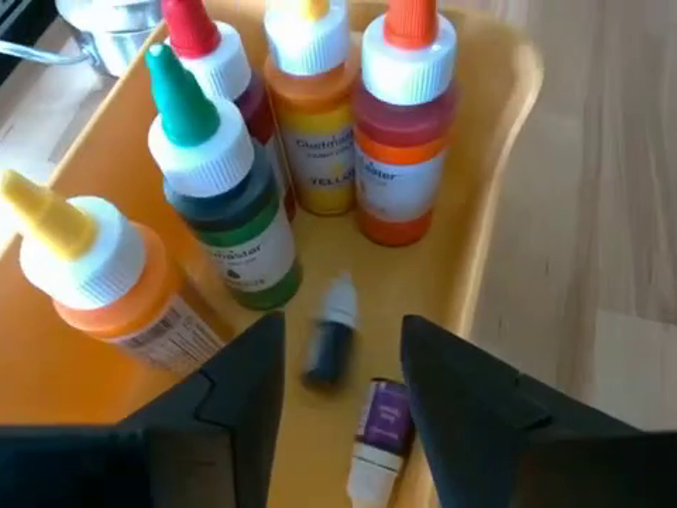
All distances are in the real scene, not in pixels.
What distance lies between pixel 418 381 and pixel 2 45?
33.0cm

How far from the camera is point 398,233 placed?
202 mm

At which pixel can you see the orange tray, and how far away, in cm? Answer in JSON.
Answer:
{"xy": [466, 192], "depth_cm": 21.3}

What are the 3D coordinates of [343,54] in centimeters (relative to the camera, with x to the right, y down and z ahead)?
(0.1, -6.7, 15.3)

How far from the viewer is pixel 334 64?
15.3 cm

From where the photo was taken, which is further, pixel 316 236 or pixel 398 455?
pixel 316 236

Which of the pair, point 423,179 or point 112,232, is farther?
point 423,179

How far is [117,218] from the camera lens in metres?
0.113

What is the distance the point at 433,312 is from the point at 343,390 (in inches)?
1.98

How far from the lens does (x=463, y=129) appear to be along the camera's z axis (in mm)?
192

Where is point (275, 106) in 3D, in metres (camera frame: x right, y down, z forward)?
(-0.023, -0.055, 0.168)

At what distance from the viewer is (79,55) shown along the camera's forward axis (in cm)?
28.5

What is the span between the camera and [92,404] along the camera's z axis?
170mm

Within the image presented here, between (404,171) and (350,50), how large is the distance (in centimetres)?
4.6

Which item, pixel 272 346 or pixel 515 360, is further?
pixel 515 360

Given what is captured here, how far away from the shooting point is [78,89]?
0.942ft

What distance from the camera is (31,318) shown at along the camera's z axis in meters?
0.144

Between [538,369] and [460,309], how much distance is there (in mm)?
57
